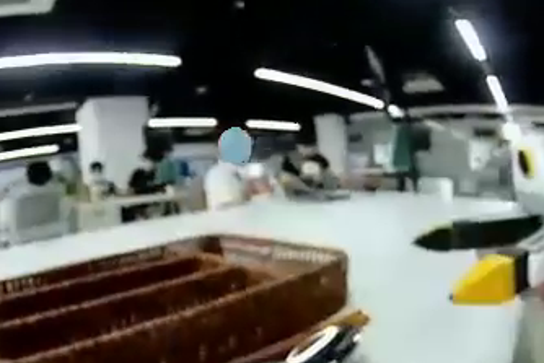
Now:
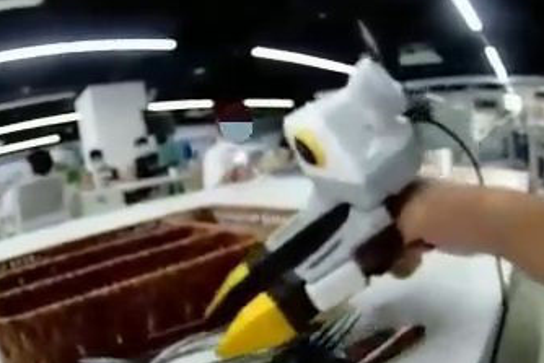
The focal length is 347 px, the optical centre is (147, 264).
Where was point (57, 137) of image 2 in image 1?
[56, 147]
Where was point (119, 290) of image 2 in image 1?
[130, 333]
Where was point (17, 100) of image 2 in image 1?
[19, 107]
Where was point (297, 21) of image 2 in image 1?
[303, 44]
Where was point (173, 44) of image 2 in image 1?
[178, 61]
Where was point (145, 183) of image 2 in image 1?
[143, 199]
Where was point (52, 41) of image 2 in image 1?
[59, 50]
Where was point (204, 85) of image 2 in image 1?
[205, 104]
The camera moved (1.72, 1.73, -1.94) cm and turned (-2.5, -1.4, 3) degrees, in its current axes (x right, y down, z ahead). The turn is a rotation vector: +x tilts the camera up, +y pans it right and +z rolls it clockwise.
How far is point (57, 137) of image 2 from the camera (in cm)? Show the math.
In image 1: (56, 147)
Lens distortion: too large to triangulate
Estimated depth ≈ 451.1 cm
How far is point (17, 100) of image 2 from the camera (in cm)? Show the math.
In image 1: (19, 107)
Lens distortion: too large to triangulate
Estimated depth ≈ 404.5 cm
